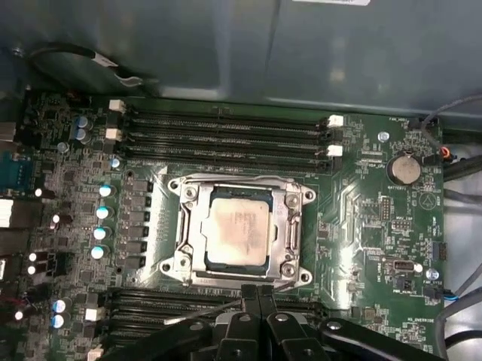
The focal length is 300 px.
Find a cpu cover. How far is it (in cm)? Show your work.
Pixel: (288, 226)
Opposite edges: (230, 287), (236, 175)
Apparent size = √((236 - 230)² + (287 - 175)²) = 112 px
Physical size ≈ 7.5 cm
Depth = focal length × physical size / apparent size = 300 × 7.5 / 112 = 20.1 cm
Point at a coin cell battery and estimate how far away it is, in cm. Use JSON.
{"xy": [404, 168], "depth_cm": 20.5}
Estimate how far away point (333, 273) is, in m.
0.202
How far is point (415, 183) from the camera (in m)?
0.209
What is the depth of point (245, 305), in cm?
13.1
